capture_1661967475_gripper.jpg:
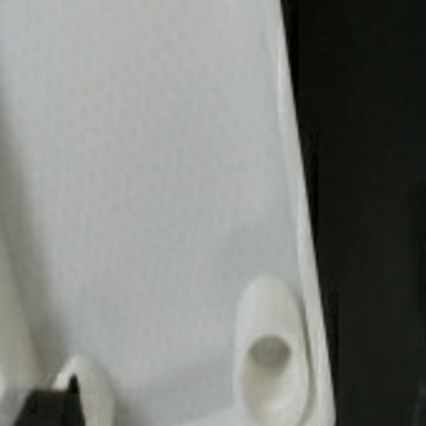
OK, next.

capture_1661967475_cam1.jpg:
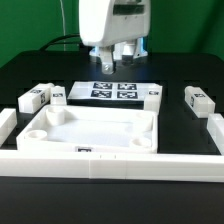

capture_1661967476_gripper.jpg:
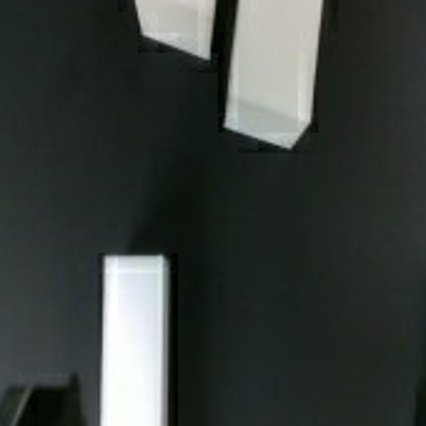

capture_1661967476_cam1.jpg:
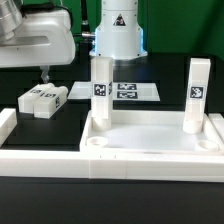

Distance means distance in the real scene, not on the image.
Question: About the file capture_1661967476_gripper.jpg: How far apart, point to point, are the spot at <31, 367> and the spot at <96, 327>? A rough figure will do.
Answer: around 3 centimeters

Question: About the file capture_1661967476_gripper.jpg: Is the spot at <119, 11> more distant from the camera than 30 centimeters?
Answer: no

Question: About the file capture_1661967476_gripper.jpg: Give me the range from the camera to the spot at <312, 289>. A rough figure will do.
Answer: around 17 centimeters

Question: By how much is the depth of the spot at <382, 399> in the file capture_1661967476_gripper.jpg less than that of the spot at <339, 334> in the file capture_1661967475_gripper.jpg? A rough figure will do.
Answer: 3 centimeters

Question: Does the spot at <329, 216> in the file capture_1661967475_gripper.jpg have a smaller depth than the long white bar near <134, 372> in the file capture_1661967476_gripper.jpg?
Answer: no

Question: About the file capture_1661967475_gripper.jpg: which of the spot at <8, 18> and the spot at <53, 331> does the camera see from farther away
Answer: the spot at <53, 331>

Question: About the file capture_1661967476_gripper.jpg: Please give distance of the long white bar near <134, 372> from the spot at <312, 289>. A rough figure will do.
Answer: around 8 centimeters

